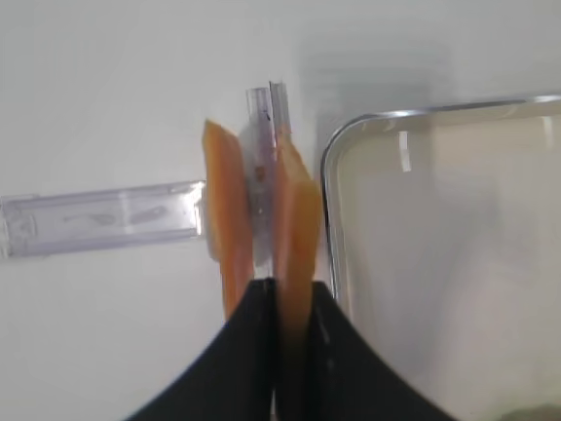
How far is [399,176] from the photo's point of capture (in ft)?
0.901

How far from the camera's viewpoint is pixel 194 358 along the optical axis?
295mm

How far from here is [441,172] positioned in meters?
0.273

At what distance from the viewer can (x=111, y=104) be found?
272 mm

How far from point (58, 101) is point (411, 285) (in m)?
0.230

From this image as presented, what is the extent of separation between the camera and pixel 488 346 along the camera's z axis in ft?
0.946

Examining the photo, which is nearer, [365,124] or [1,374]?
[365,124]

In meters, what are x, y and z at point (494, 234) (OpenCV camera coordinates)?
(0.124, 0.014, 0.278)

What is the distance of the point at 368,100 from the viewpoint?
26.7 centimetres

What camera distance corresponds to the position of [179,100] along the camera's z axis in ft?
0.886

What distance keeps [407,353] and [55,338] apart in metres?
0.211

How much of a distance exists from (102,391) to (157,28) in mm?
217

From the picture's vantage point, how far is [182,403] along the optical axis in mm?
69

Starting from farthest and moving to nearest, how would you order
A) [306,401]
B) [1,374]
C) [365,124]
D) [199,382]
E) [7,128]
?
[1,374] → [7,128] → [365,124] → [306,401] → [199,382]

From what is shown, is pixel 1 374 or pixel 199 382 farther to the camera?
pixel 1 374

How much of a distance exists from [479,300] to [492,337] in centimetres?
2.4

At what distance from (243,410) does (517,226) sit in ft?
0.831

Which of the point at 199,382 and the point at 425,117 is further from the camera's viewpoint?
the point at 425,117

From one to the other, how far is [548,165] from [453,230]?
0.211 ft

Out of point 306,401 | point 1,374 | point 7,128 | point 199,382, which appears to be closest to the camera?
point 199,382

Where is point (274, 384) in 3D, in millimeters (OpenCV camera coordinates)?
(-1, 38, 106)

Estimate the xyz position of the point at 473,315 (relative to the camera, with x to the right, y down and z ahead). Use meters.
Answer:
(0.114, 0.062, 0.286)

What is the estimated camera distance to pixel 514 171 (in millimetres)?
272
